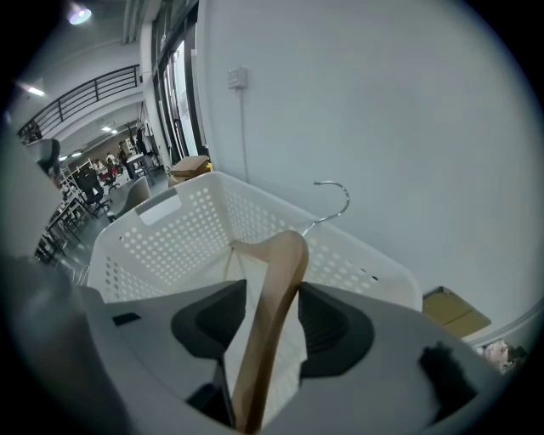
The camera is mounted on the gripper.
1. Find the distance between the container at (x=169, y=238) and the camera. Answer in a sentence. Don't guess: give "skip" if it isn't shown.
Along the camera's viewing axis, the container at (x=169, y=238) is 21.9 cm out.
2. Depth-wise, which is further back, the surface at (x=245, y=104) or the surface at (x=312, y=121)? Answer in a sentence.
Of the surface at (x=245, y=104) and the surface at (x=312, y=121), the more remote from the camera is the surface at (x=245, y=104).
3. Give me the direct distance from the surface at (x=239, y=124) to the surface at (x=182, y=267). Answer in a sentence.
Taking depth into account, the surface at (x=239, y=124) and the surface at (x=182, y=267) are 63.4 cm apart.
